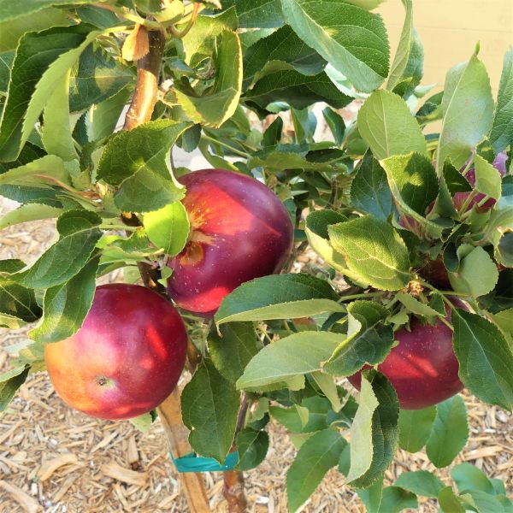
- The point at <241, 330> or the tree branch seen at <146, 82>: which one is farther away from the camera? Answer in JSON.
- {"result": "point at <241, 330>"}
- Depth to the green leaf seen at <278, 299>, please. [cm] Answer in JSON.
- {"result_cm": 52.3}
- Guess how far the ripe red apple seen at <227, 238> is from the lens. [cm] Answer in JSON.
- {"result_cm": 56.7}
- Judging from the image, how far is the green leaf seen at <278, 299> from the point at <241, 330>? [cm] Answer in JSON.
- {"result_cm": 8.3}
